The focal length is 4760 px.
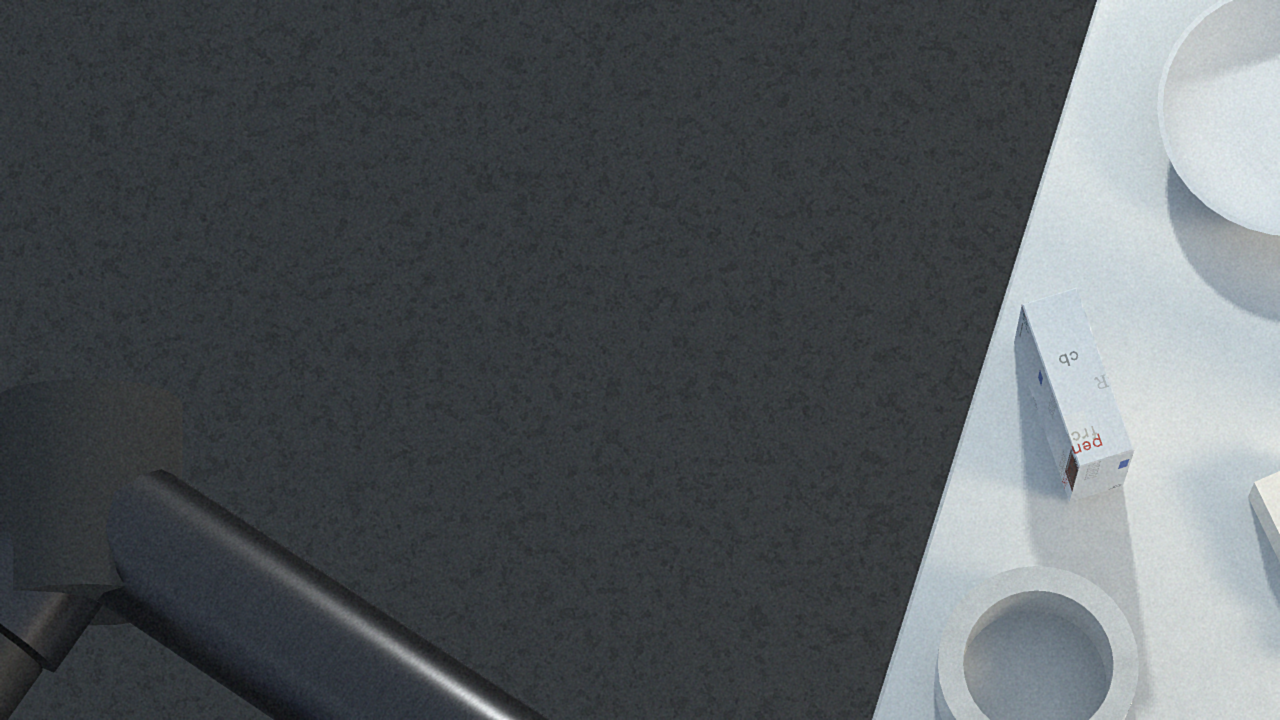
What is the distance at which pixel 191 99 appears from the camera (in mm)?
3545

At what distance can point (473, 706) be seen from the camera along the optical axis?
2037 millimetres

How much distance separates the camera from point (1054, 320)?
2.425m

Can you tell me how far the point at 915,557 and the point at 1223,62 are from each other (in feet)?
3.169

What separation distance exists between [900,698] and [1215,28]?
396mm

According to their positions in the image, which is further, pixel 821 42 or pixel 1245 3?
pixel 821 42

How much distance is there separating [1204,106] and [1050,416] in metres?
0.201

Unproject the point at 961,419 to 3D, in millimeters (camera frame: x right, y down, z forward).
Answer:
(234, 43, 3468)

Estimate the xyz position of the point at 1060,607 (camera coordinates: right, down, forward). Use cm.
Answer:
(21.6, 12.7, 244.2)

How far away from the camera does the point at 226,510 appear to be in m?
2.124

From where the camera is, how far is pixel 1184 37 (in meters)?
2.510

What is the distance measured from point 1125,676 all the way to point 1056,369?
15.9 cm

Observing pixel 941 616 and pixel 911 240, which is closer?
pixel 941 616

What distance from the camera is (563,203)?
351.8 centimetres

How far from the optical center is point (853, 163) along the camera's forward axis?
11.553 feet

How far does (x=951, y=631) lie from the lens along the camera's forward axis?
2411 millimetres

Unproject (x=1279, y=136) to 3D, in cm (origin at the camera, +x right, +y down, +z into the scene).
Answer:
(33.9, -11.9, 252.4)

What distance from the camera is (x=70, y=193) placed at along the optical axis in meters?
3.528

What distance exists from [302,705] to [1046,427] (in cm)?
55.8

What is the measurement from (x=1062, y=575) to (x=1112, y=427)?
8.0cm
